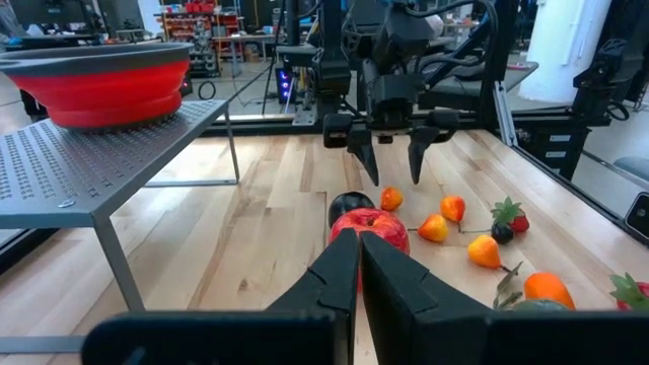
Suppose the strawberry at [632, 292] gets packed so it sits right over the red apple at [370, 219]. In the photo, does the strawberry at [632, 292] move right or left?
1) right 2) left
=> 2) left
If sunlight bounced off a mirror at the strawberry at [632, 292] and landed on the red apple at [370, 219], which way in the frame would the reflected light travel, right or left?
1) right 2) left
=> 2) left
